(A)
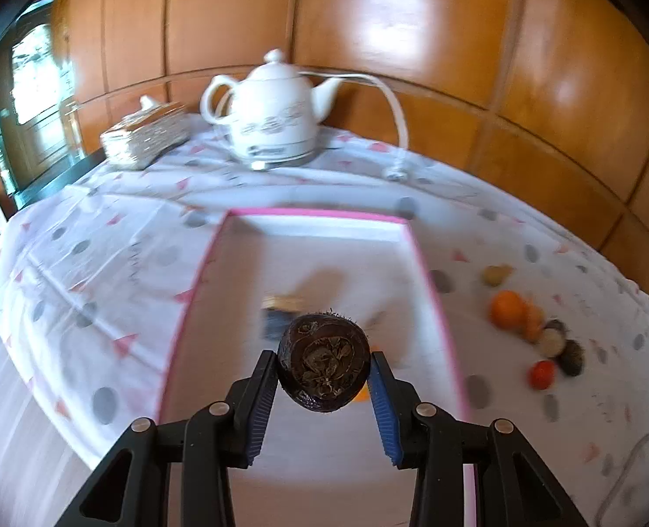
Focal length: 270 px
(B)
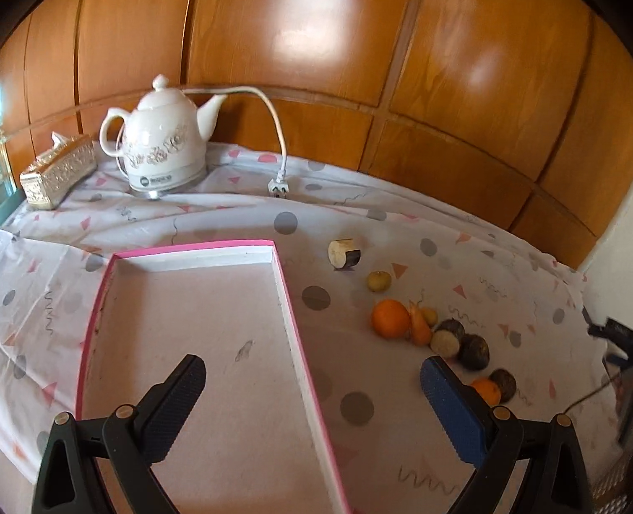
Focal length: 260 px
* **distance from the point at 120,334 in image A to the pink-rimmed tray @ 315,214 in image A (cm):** 22.0
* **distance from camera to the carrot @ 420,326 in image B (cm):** 23.6
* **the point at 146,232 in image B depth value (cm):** 28.2
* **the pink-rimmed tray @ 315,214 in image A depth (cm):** 27.3
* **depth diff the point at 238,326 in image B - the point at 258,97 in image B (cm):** -17.6
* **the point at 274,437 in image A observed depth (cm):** 14.0
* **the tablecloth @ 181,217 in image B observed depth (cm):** 29.5
